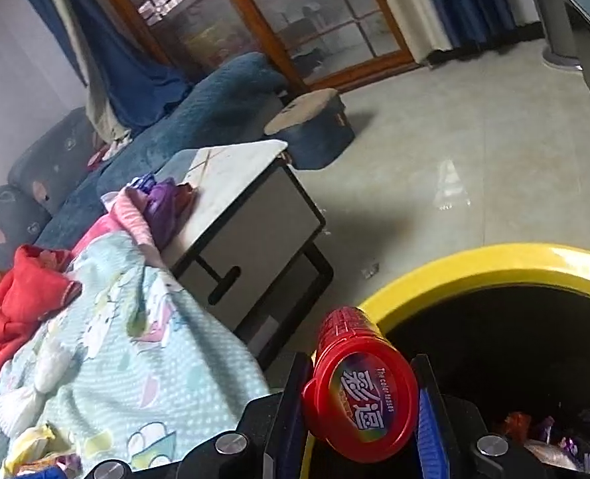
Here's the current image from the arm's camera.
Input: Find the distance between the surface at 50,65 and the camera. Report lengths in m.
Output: 2.762
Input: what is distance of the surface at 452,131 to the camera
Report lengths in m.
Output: 1.351
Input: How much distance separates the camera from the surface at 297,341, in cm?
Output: 103.2
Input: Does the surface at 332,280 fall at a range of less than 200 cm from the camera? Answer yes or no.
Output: Yes
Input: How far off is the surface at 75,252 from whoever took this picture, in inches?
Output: 31.1
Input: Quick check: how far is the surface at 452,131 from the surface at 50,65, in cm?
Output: 320.4
